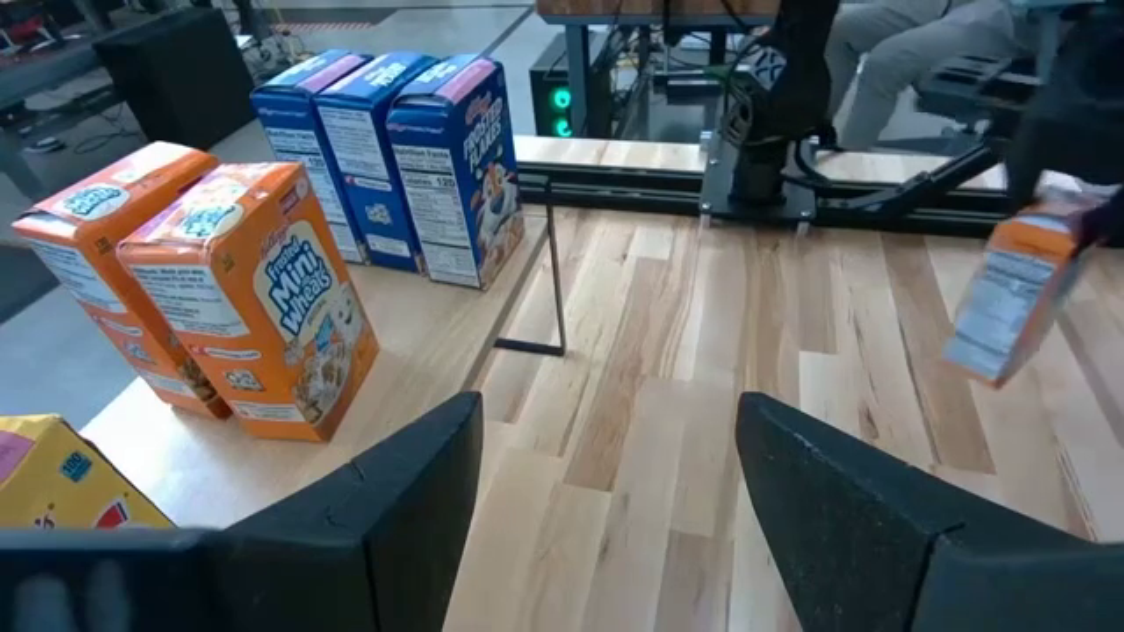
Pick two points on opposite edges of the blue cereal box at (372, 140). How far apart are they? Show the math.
True size: about 12.1 cm
Edges: (366, 249), (378, 56)
Size in pixels = sqrt((378 - 366)^2 + (249 - 56)^2) = 193 px
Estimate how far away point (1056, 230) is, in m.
0.328
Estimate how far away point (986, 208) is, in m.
0.619
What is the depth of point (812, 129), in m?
0.589
